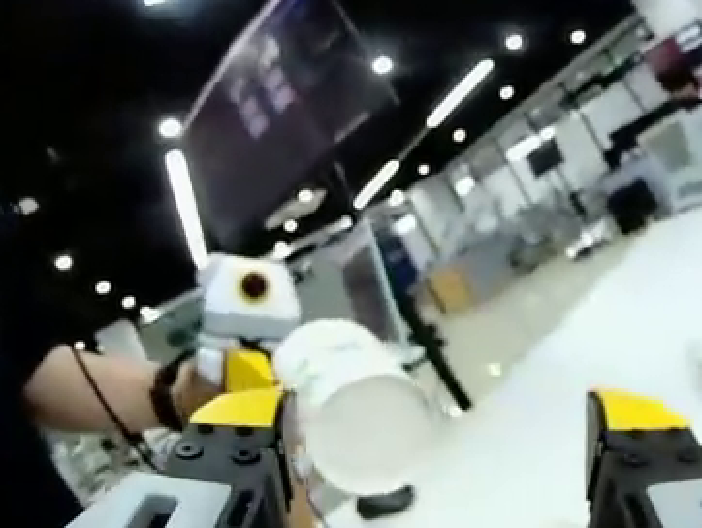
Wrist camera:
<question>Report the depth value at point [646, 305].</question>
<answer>0.6 metres</answer>
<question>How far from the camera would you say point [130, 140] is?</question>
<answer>3.0 metres</answer>
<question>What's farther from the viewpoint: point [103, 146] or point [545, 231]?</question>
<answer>Point [545, 231]</answer>
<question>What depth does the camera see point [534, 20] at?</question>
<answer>3.7 metres</answer>
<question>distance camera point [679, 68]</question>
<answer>1.9 metres</answer>
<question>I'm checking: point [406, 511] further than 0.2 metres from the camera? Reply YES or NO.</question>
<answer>YES</answer>
